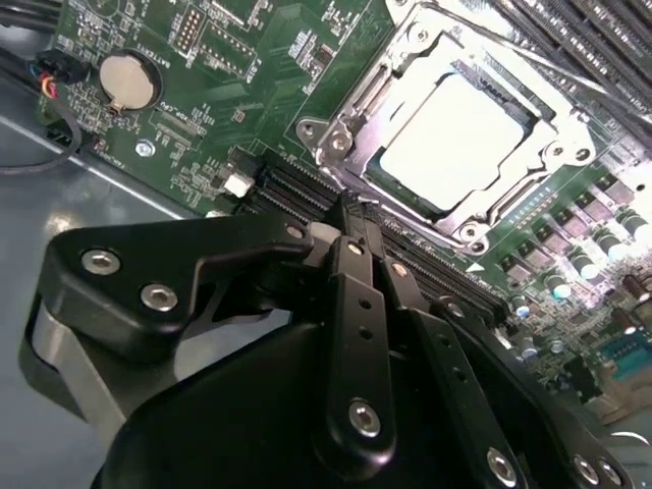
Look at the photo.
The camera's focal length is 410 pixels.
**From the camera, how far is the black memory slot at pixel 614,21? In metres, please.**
0.13 meters

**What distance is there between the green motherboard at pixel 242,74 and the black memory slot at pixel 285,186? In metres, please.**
0.05 meters

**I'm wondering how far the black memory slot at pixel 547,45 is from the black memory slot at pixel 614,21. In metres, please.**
0.02 meters

